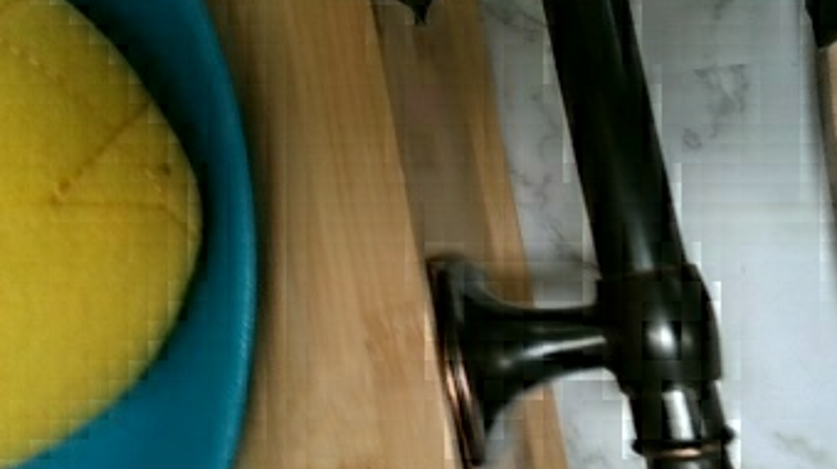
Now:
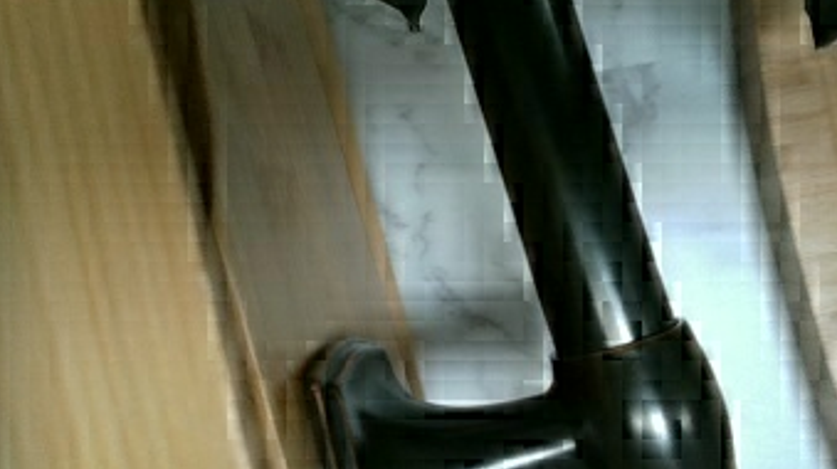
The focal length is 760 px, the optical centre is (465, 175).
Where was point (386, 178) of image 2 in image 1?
[518, 148]
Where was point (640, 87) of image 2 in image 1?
[732, 85]
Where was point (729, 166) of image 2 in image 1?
[803, 154]
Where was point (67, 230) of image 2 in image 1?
[330, 160]
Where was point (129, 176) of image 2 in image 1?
[365, 131]
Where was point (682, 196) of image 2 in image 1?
[760, 176]
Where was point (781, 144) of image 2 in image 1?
out of view
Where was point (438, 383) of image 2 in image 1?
hidden
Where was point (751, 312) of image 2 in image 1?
[812, 275]
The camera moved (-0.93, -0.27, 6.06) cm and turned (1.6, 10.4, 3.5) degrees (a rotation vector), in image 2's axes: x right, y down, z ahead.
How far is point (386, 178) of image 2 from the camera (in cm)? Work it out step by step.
Match in image 1: (518, 148)
Lens distortion: small
Corrected for the turn = (518, 148) rotated by (-1.6, -10.4, -3.5) degrees = (379, 170)
Parallax in y = 170 − 178 = -8 px, too small to triangulate
Depth ≈ 22.1 cm
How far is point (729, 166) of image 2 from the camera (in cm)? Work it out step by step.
Match in image 1: (803, 154)
Lens distortion: small
Corrected for the turn = (803, 154) rotated by (-1.6, -10.4, -3.5) degrees = (647, 161)
Parallax in x = 647 − 729 = -82 px
Pixels from centre = 647 − 465 = 182 px
Depth = (focal length × move right − pixels from centre × move ahead) / parallax = (760 × (-0.93) − 182 × 6.06) / (-82) = (-706.8 − 1102.92) / (-82) = -1809.72 / (-82) = 22.1 cm
